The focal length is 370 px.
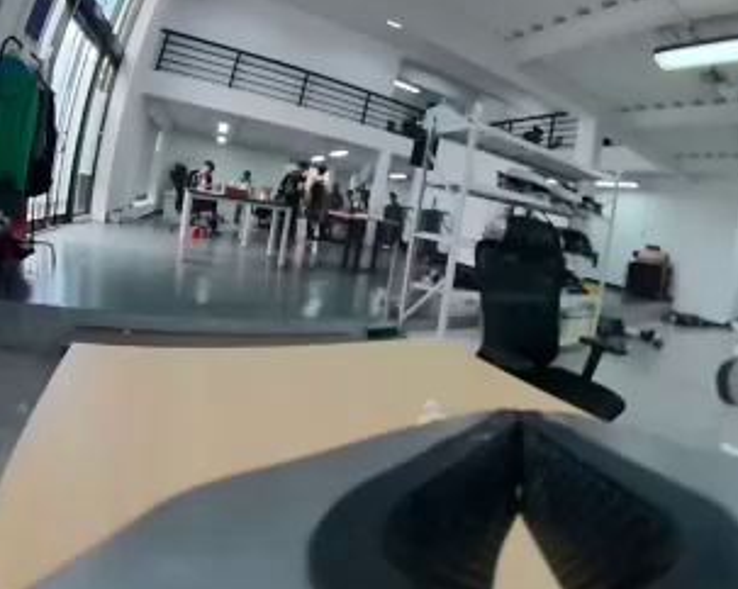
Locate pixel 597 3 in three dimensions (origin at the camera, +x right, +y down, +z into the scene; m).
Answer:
(1.356, -1.925, 1.589)

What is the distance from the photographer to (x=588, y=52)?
2205 mm

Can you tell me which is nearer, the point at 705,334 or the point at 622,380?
the point at 622,380

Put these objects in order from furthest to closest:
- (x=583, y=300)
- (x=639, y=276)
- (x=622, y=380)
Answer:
(x=639, y=276)
(x=583, y=300)
(x=622, y=380)

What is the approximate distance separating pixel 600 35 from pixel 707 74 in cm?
80.0

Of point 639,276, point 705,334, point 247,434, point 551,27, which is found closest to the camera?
point 247,434

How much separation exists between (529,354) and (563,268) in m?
0.42

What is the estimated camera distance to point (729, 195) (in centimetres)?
331.8

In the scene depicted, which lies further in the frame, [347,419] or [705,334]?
[705,334]

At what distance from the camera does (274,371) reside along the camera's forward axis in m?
0.89

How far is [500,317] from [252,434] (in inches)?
40.75

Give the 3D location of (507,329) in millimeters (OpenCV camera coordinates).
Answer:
(540, 154, 1395)

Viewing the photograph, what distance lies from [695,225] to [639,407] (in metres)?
3.83

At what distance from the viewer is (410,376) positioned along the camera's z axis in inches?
36.08

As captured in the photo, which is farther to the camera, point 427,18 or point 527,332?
point 427,18

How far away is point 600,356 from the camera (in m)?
1.30

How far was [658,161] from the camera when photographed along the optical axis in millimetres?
3576

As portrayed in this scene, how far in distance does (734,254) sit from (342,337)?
5.29 metres

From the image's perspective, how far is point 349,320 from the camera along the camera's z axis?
2827 millimetres

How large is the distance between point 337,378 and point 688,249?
575.6cm

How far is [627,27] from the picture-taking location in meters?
1.49

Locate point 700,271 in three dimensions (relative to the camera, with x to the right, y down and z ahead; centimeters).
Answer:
(483.2, -18.0, 394.1)

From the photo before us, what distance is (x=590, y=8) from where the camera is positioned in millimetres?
1671
